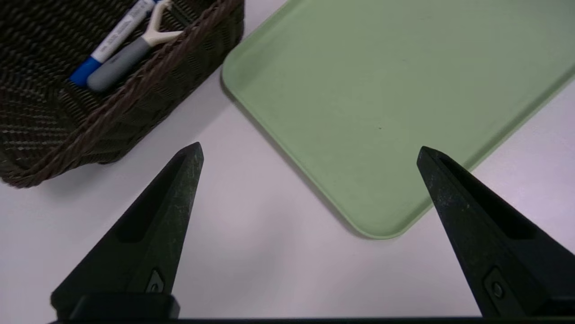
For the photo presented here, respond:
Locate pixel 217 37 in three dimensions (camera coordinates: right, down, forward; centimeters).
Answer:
(-6.9, -12.5, 28.6)

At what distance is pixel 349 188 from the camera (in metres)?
0.291

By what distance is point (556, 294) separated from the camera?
2.42 inches

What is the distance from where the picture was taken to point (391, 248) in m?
0.273

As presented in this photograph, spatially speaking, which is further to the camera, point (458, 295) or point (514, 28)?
point (514, 28)

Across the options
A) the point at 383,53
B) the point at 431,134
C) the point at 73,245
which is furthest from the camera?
the point at 73,245

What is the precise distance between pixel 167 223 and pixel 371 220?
230 millimetres

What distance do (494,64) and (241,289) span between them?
342mm

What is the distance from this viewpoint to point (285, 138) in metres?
0.315

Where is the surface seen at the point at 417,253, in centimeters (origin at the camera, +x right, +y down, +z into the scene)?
(12.2, 8.3, 26.8)

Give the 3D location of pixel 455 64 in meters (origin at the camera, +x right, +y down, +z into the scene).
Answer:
(0.174, -0.103, 0.296)

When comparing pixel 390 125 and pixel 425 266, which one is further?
pixel 390 125

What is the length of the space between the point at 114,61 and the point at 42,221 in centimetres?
21.8

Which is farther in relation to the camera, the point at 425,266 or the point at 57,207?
the point at 57,207

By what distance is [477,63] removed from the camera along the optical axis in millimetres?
292

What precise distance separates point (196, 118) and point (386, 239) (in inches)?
9.76

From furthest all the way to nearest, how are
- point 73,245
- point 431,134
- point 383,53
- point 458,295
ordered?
point 73,245 → point 383,53 → point 431,134 → point 458,295

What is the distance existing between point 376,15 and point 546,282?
1.076 ft

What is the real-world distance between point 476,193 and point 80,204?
40.9 cm

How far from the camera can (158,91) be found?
0.287 m

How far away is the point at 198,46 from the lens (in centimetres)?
27.0

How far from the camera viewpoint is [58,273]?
0.336 metres

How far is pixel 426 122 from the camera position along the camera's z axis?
290mm
